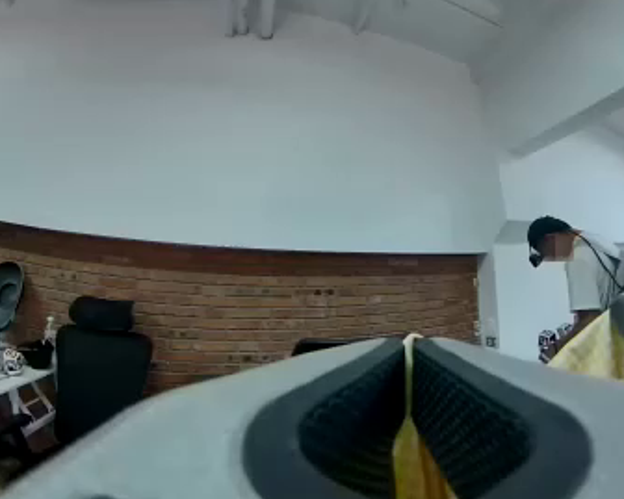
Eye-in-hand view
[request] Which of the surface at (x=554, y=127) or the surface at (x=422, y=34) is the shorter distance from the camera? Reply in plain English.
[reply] The surface at (x=554, y=127).
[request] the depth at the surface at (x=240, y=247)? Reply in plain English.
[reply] Roughly 1.50 metres from the viewpoint.
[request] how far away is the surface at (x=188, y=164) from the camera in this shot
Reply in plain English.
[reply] I'd say 1.50 metres.
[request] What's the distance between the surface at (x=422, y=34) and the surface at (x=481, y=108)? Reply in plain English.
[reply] Somewhere around 0.80 metres.
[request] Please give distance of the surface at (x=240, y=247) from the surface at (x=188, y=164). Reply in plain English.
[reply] Just about 0.53 metres.
